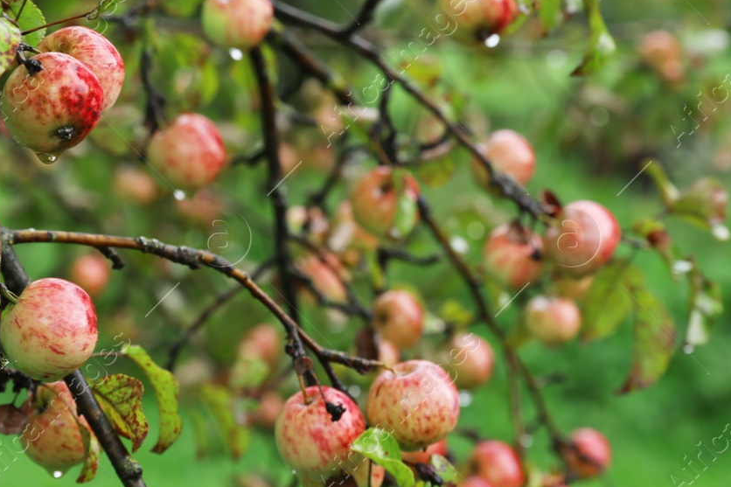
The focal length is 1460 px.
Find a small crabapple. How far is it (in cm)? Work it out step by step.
Pixel: (51, 103)
Endpoints: (25, 147), (79, 60)
Apparent span = sqrt((79 - 25)**2 + (147 - 60)**2) = 102 px
Real span ~ 4.5 cm
Distance from the camera = focal length * real span / apparent span = 1460 * 4.5 / 102 = 64.4 cm
